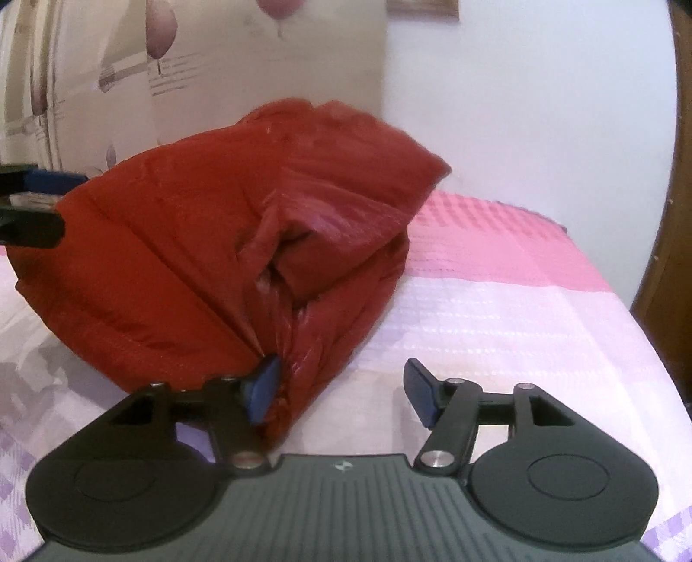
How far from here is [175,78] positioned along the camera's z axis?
46.5 cm

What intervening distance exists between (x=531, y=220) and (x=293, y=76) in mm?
454

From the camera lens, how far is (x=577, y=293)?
0.885 feet

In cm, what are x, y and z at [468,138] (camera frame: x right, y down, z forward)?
(20.7, -24.9, 46.0)

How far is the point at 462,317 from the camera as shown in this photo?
0.25 meters

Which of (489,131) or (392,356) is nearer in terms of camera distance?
(392,356)

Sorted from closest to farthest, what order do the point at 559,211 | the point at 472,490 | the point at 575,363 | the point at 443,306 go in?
1. the point at 472,490
2. the point at 575,363
3. the point at 443,306
4. the point at 559,211

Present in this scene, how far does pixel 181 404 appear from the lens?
3.21 inches

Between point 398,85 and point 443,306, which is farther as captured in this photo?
point 398,85

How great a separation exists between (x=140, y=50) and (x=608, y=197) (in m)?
0.99

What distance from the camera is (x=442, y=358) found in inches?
8.37

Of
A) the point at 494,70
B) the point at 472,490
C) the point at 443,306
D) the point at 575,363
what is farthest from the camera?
the point at 494,70

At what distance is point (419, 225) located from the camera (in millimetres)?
392

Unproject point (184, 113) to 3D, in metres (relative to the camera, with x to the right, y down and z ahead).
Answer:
(-0.309, -0.351, 0.518)

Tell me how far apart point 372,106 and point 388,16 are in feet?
0.54

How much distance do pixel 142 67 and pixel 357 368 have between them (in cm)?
74.9

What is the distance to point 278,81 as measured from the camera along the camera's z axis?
46.0 cm

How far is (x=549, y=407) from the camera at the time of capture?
0.242 ft

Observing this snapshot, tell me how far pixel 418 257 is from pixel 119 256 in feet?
0.89

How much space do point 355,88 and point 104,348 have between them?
1.648 ft

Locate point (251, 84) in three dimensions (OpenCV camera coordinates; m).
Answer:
(-0.155, -0.358, 0.468)

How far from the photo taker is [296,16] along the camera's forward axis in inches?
14.93
